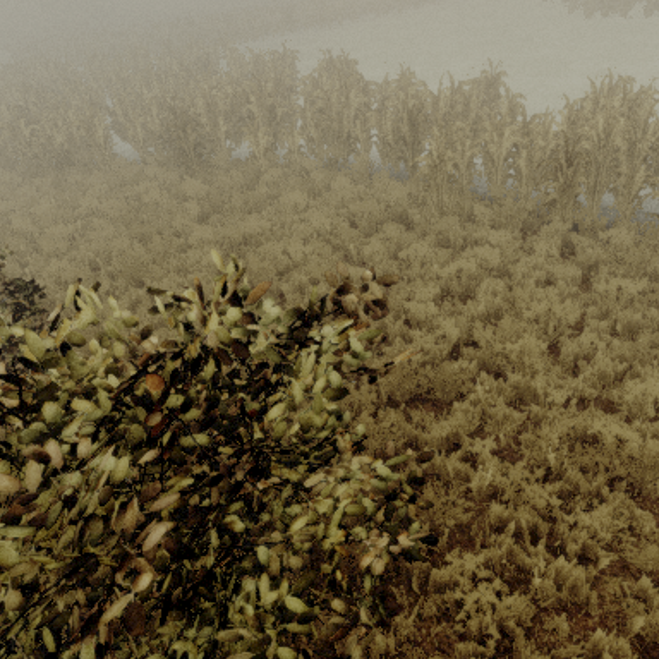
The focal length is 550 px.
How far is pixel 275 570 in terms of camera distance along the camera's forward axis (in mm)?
2872

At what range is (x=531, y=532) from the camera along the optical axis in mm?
5314

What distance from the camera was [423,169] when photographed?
10.5m

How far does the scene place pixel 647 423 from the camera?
19.5 ft

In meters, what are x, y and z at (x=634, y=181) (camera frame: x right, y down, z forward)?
(5.23, -2.54, 9.49)

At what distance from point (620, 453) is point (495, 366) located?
192 cm

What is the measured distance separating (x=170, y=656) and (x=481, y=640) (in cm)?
292

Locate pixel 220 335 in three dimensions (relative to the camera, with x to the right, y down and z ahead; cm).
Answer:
(-53, 3, 269)

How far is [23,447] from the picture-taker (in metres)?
3.13

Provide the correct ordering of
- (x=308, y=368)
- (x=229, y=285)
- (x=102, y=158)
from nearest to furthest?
1. (x=229, y=285)
2. (x=308, y=368)
3. (x=102, y=158)

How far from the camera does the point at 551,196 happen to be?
30.8ft

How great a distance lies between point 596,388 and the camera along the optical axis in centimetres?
677

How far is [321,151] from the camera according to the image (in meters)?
14.1

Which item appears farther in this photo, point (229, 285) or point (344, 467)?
point (344, 467)

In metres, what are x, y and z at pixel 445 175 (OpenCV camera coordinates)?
(2.19, -2.89, 10.47)

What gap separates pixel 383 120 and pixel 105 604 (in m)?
13.4

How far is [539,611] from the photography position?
15.4ft

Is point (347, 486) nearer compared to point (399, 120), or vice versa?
point (347, 486)

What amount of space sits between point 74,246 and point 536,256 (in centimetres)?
998

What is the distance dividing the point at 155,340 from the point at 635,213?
382 inches

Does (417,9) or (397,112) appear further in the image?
(417,9)

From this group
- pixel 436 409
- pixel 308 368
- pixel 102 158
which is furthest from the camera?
pixel 102 158
